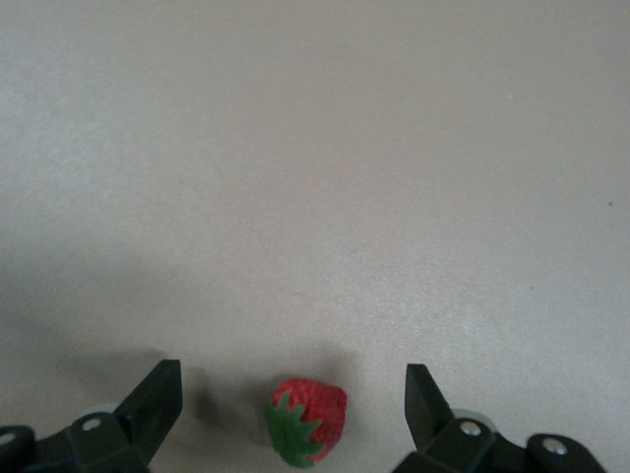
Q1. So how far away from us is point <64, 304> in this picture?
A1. Around 15.1 cm.

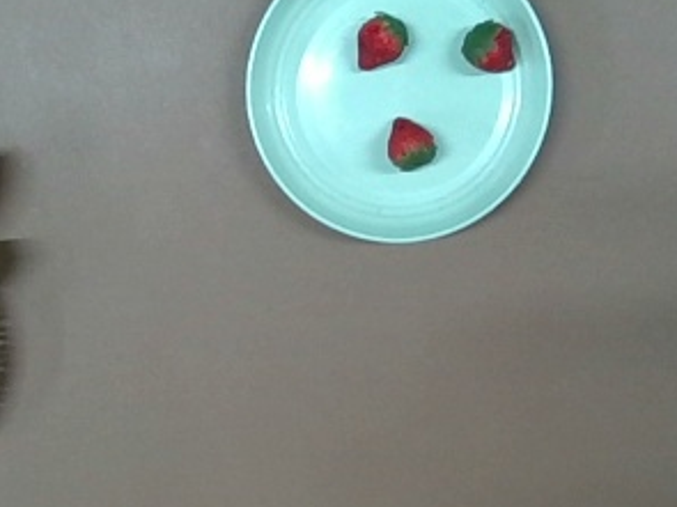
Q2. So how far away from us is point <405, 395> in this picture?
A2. Around 64.0 cm.

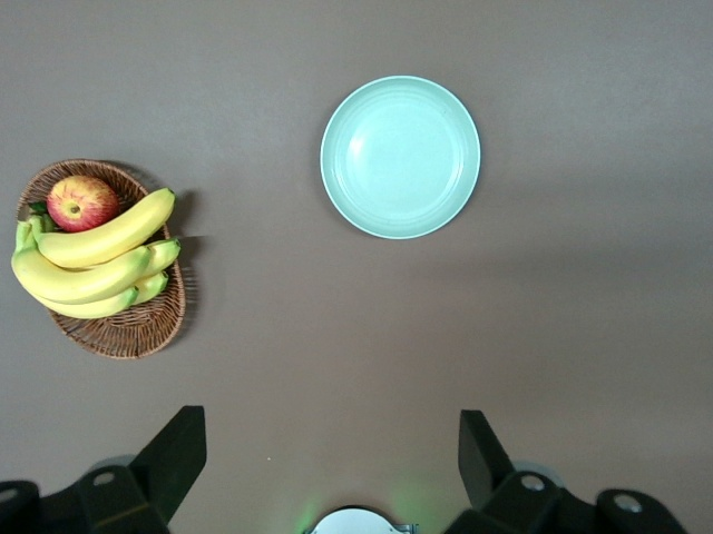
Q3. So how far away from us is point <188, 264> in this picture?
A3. Around 60.4 cm.

